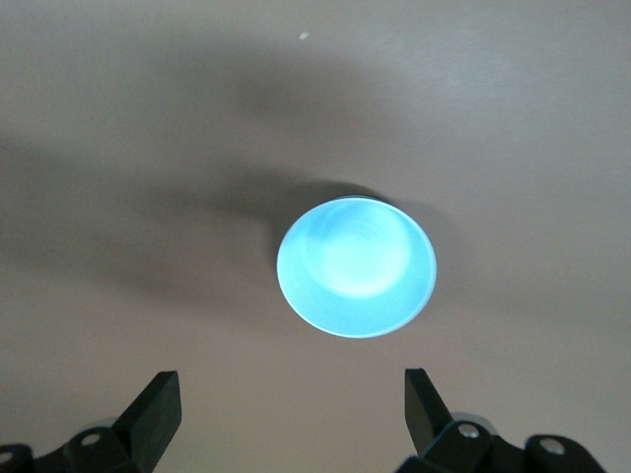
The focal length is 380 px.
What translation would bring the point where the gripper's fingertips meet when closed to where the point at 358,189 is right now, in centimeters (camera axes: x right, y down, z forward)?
(4.4, -9.9, 14.7)

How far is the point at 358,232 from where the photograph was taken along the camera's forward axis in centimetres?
31.8

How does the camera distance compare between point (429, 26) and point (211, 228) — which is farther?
point (211, 228)

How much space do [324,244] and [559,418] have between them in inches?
11.53

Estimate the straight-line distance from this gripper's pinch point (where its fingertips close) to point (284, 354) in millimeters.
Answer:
227

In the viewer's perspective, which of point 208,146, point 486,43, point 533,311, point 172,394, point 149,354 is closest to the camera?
point 172,394

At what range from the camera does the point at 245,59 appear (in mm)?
283

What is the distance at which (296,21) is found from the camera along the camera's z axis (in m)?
0.269

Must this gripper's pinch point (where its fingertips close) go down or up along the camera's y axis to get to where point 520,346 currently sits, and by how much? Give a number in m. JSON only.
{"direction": "down", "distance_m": 0.040}

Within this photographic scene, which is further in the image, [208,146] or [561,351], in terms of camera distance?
[561,351]

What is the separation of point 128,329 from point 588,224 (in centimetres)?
43.5

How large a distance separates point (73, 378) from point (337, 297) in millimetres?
329

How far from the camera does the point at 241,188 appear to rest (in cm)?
32.2

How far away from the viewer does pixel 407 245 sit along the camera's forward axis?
30.5 centimetres

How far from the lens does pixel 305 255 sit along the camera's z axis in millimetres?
330

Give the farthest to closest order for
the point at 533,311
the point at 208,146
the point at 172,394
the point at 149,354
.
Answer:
the point at 149,354
the point at 533,311
the point at 208,146
the point at 172,394

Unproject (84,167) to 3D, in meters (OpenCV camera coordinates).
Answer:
(-0.204, -0.062, 0.331)

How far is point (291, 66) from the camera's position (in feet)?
0.922

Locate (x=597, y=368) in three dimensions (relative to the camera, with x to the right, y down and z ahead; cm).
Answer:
(25.6, 11.9, 34.6)

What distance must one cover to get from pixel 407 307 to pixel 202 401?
26.3cm

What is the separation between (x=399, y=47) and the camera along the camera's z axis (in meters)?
0.268

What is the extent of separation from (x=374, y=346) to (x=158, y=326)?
0.718 feet

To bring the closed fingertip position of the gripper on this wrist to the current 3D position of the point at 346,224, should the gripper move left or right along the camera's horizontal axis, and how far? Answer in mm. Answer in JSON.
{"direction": "right", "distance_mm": 34}

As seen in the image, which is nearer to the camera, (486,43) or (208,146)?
(486,43)

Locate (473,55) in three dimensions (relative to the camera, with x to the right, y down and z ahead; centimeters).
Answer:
(10.9, -12.7, 26.4)

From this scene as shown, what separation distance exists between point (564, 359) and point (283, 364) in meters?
0.265

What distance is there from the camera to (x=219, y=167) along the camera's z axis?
12.47 inches
